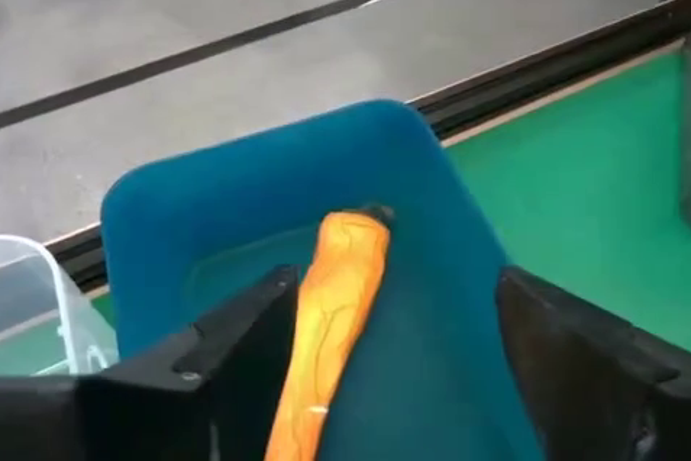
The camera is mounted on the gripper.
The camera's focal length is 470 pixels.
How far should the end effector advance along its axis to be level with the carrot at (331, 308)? ~7.3 centimeters.
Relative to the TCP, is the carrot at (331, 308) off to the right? No.
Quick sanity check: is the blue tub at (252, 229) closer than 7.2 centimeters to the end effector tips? No.
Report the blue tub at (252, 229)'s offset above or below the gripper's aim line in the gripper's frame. Down: 3.8 centimeters.
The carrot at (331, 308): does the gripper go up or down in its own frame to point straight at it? Down.
